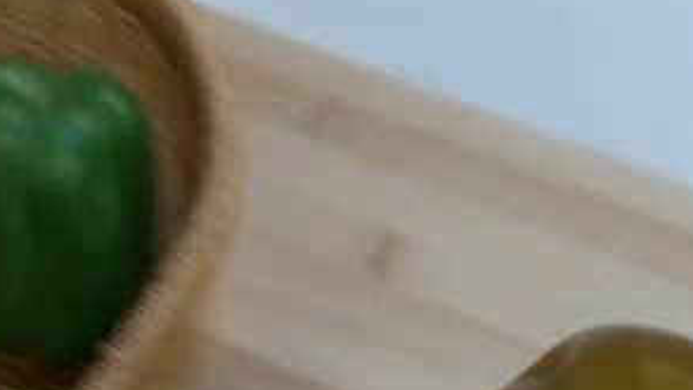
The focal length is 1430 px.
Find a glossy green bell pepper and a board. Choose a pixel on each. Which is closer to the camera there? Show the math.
Glossy green bell pepper: at (41, 166), depth ≈ 42.1 cm
Board: at (424, 242), depth ≈ 51.0 cm
Compare the depths: 42.1 < 51.0
Closer: glossy green bell pepper
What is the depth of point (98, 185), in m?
0.43
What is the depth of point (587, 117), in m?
0.56
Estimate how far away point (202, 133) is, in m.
0.45
